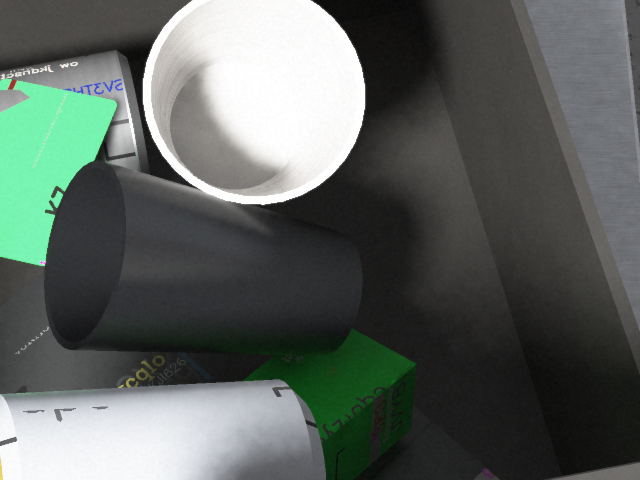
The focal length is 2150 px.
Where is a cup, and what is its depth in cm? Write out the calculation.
Position in the image: (192, 272)
Opposite edges: (46, 254), (360, 261)
Apparent span = √((360 - 46)² + (261 - 254)²) = 314 px
Real span ≈ 12.3 cm
Distance = focal length × real span / apparent span = 2150 × 12.3 / 314 = 84.2 cm
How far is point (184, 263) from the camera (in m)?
0.794
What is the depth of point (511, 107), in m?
0.861
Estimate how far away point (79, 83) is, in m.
0.926
